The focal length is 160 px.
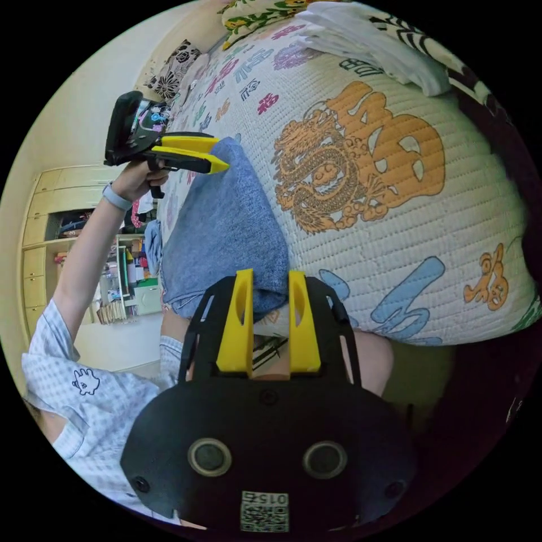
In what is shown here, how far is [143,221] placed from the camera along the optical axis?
5.024 feet

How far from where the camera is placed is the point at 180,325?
63.9 cm

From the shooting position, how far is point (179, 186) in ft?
1.726

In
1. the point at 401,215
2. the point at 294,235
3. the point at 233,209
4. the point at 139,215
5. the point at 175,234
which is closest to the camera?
the point at 401,215

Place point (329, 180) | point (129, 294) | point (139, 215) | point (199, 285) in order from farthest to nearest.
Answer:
point (129, 294), point (139, 215), point (199, 285), point (329, 180)

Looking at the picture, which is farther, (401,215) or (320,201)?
(320,201)

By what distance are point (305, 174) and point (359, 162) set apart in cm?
6.9

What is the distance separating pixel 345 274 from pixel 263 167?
8.01 inches

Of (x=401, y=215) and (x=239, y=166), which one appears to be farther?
(x=239, y=166)

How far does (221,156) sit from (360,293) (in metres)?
0.321

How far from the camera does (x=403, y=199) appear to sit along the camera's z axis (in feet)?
0.353

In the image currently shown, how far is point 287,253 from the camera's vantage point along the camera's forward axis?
0.202 meters

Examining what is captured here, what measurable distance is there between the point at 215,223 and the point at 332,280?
0.753 ft

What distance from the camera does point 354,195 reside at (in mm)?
139

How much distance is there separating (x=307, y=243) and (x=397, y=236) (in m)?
0.100

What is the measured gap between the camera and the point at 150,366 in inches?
94.42

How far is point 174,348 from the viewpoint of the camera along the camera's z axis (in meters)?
0.527

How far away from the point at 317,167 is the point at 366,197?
0.237ft

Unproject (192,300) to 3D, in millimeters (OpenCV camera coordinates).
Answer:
(-203, 66, 377)

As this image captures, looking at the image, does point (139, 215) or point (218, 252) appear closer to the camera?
point (218, 252)

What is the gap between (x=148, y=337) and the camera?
260.5 centimetres

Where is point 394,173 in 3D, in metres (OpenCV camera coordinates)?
(0.122, -0.099, 0.107)

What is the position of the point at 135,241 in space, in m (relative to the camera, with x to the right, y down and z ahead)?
(-2.434, -0.594, 2.206)
